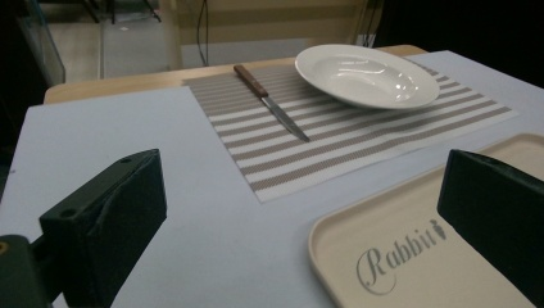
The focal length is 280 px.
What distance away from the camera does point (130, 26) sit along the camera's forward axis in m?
2.65

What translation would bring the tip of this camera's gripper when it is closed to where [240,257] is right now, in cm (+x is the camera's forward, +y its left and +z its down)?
(9.9, 3.4, 7.6)

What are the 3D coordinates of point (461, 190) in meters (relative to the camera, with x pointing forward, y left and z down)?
(0.086, -0.058, 0.011)

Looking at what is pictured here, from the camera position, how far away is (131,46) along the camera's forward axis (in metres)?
2.27

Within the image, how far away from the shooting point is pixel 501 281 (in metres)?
0.21

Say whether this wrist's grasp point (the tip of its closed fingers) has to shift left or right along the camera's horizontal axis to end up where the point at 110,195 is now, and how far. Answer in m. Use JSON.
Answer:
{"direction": "left", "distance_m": 0.047}

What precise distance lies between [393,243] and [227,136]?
20.0 centimetres

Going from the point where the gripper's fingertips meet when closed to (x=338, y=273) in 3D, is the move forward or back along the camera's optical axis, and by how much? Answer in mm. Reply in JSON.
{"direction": "forward", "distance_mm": 91}

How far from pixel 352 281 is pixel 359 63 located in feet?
1.26

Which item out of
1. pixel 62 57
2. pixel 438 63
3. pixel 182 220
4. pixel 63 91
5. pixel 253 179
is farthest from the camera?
pixel 62 57

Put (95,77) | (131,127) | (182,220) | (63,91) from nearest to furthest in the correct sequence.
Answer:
(182,220) → (131,127) → (63,91) → (95,77)

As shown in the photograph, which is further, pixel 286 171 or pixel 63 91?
pixel 63 91

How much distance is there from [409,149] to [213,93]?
27.1 cm

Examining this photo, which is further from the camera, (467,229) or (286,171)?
(286,171)

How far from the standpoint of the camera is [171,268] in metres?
0.20

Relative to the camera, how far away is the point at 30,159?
0.882 ft

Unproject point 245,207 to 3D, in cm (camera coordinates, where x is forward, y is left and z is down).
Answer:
(24.7, 2.3, 4.7)

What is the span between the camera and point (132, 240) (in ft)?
0.24

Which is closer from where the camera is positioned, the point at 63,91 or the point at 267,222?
the point at 267,222

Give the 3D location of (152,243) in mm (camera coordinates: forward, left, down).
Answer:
(212, 92, 68)

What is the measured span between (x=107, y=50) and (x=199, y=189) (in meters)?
2.44

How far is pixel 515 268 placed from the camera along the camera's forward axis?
7.1cm

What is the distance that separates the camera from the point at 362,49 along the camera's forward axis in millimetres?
494

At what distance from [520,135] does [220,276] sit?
410 mm

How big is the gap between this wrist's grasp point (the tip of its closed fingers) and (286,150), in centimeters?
20.1

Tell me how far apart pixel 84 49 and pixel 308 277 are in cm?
266.0

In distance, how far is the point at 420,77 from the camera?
429 mm
